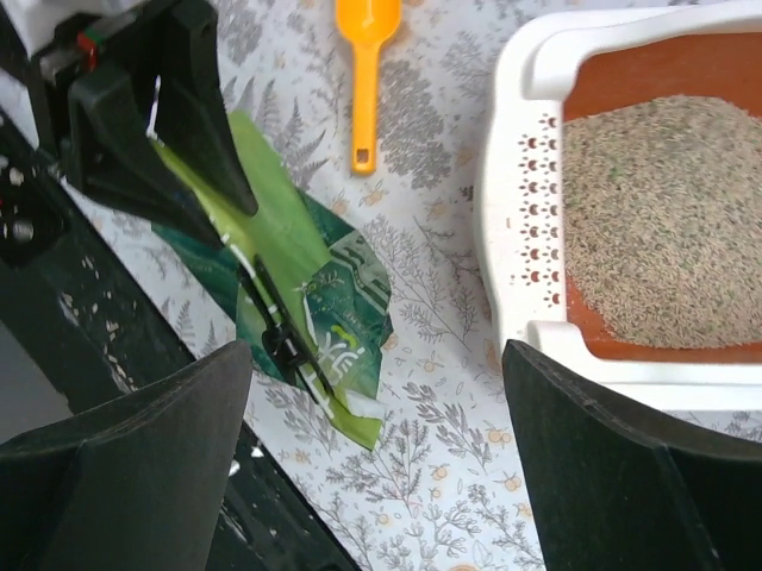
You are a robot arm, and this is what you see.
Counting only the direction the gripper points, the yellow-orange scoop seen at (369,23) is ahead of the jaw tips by 366 millimeters.
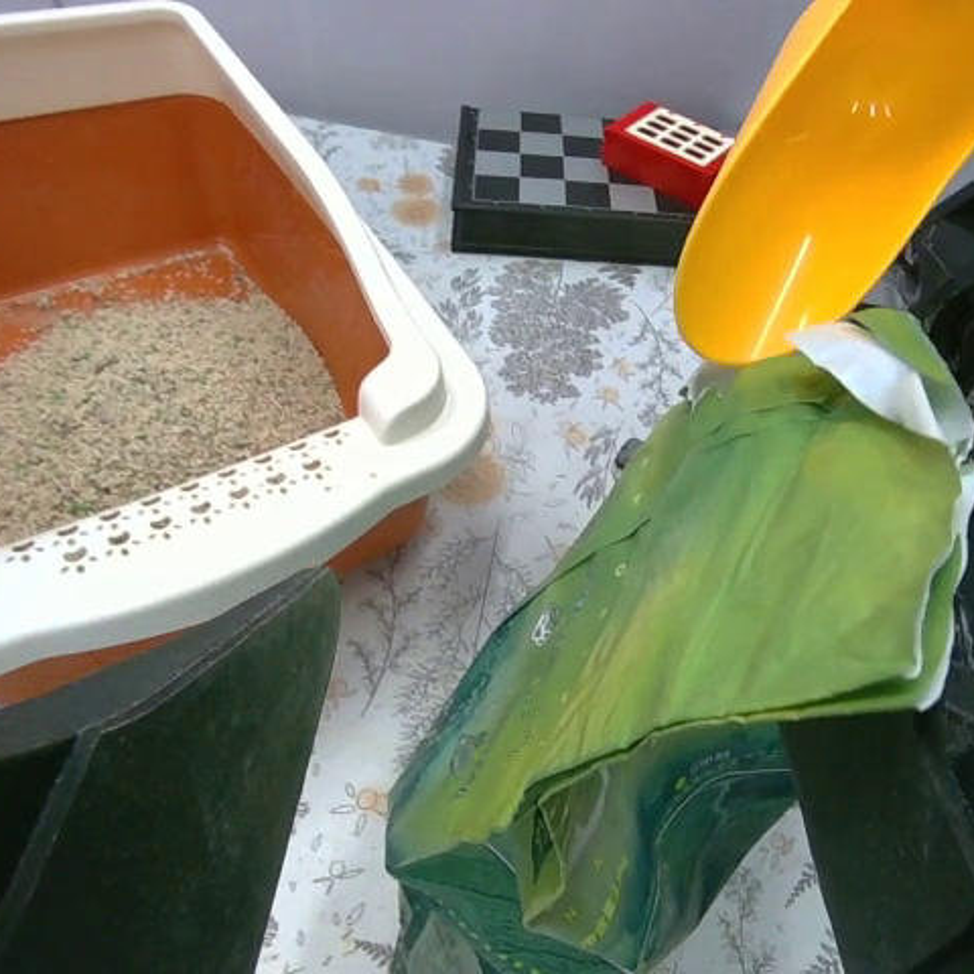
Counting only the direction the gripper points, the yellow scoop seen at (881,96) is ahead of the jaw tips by 130 millimeters.
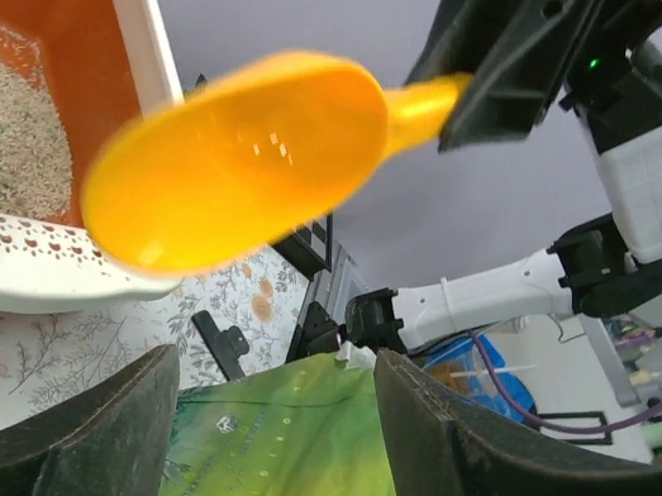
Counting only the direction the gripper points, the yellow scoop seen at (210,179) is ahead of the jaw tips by 51 millimeters.
